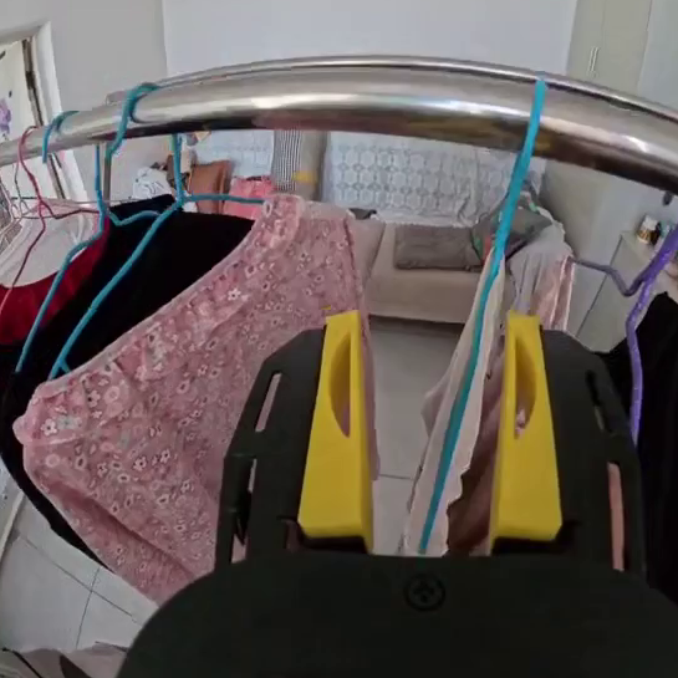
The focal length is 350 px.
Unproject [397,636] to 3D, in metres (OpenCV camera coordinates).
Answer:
(0.006, 0.043, 0.040)

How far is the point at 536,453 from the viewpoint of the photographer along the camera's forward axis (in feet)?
0.21

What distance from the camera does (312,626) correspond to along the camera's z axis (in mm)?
43

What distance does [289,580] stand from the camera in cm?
4.9

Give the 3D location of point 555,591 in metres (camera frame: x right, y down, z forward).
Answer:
(0.031, 0.040, 0.039)

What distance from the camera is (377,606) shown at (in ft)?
0.14

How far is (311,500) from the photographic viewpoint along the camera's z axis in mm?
68

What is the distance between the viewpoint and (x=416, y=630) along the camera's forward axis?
0.04 meters

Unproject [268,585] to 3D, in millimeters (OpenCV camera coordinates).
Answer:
(-13, 40, 49)

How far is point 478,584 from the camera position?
43 millimetres

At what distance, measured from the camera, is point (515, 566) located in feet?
0.14

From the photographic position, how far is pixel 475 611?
40 mm
